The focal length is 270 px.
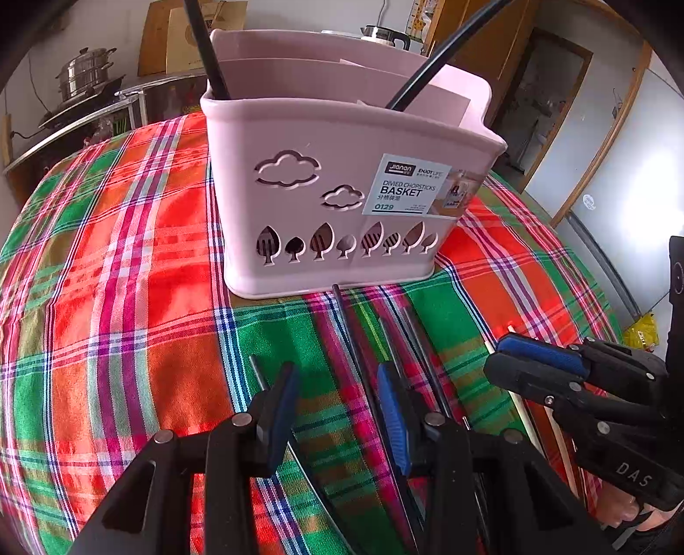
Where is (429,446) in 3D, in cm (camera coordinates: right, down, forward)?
(2.7, 5.0, 6.5)

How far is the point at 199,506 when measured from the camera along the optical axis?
0.238 feet

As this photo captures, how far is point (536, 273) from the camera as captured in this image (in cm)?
22.5

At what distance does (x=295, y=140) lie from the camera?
89mm

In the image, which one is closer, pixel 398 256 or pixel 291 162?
pixel 291 162

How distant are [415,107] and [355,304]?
12.4cm

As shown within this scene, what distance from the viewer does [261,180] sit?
9.9 centimetres

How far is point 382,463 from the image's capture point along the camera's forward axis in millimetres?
105

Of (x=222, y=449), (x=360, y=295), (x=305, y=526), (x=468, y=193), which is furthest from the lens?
(x=360, y=295)

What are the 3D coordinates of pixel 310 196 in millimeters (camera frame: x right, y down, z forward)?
(-14, -36, 112)

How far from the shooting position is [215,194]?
0.649 ft

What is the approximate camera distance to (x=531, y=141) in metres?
2.722

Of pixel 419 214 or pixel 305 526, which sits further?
pixel 419 214

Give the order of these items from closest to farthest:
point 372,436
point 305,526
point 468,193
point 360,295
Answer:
1. point 305,526
2. point 372,436
3. point 468,193
4. point 360,295

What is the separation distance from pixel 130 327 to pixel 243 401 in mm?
81

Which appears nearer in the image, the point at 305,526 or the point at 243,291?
the point at 305,526

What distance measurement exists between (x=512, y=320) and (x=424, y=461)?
0.539 feet

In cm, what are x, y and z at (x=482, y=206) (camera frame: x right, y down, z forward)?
(16.8, -8.8, 28.2)

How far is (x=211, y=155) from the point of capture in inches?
3.54

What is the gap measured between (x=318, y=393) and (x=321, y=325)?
0.038 meters

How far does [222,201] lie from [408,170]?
84 millimetres

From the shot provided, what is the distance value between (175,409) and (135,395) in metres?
0.025

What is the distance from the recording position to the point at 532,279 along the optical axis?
21.7cm
